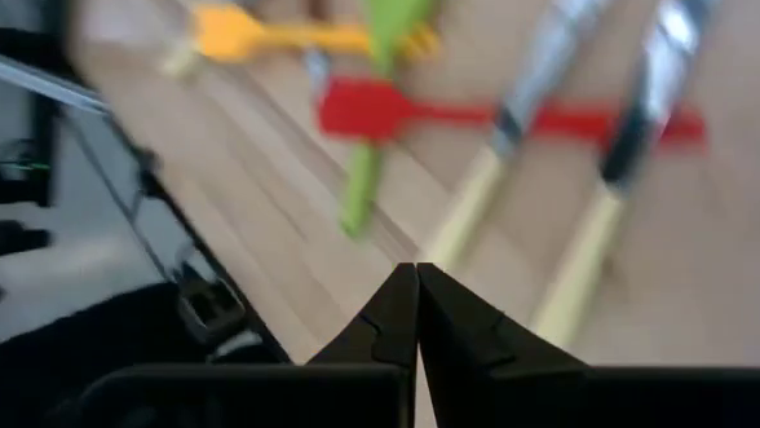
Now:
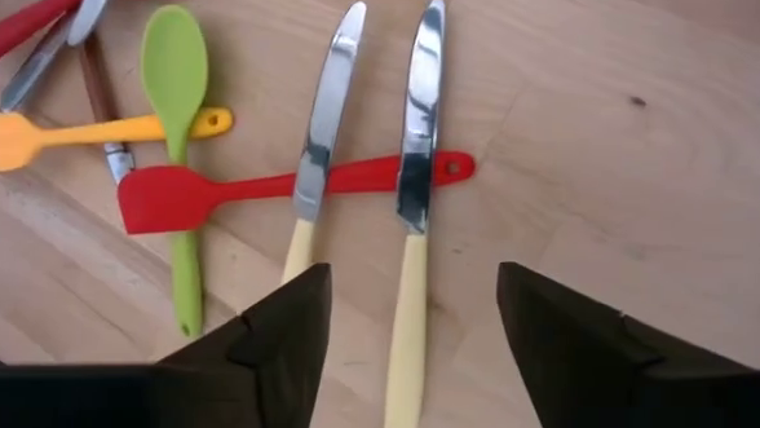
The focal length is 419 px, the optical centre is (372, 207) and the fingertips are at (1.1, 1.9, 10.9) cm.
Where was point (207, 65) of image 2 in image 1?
out of view
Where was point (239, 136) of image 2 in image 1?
[440, 57]
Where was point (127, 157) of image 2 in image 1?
[327, 64]
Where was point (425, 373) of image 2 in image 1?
[578, 335]
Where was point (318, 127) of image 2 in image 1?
[536, 60]
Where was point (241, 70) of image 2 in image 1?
out of view
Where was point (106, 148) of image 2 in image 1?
[309, 53]
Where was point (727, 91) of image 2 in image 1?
out of view
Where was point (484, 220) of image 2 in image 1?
[697, 194]
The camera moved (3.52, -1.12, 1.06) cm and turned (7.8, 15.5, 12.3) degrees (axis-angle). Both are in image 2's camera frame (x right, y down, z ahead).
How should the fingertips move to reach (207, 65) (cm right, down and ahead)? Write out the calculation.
Same point in image 1: out of view, so can't triangulate
Depth by eye ≈ 23.1 cm
Right of the camera = (x − centre x) × depth ÷ focal length = (207 − 372) × 23.1 ÷ 419 = -9.1 cm
Down from the camera = (y − centre y) × depth ÷ focal length = (65 − 207) × 23.1 ÷ 419 = -7.8 cm
Offset = (right, down, depth) − fingertips = (-9.1, -7.8, 23.1) − (1.1, 1.9, 10.9) = (-10.2, -9.7, 12.2) cm
Would closing now pinch that exact spot? no
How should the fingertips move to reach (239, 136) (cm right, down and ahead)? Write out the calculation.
Same point in image 1: (440, 57)
Lens distortion: small
Without the rotation = (440, 57) rotated by (-7.8, -15.5, -12.3) degrees = (300, 120)
Disparity in x = 300 − 239 = 61 px
Pixels from centre = 300 − 372 = -72 px
Depth = (focal length × move right − pixels from centre × move ahead) ÷ disparity = (419 × 3.52 − (-72) × 1.06) ÷ 61 = (1474.88 − (-76.32)) ÷ 61 = 1551.2 ÷ 61 = 25.4 cm
Right of the camera = (x − centre x) × depth ÷ focal length = (239 − 372) × 25.4 ÷ 419 = -8.1 cm
Down from the camera = (y − centre y) × depth ÷ focal length = (136 − 207) × 25.4 ÷ 419 = -4.3 cm
Offset = (right, down, depth) − fingertips = (-8.1, -4.3, 25.4) − (1.1, 1.9, 10.9) = (-9.2, -6.2, 14.5) cm
Would closing now pinch that exact spot? no
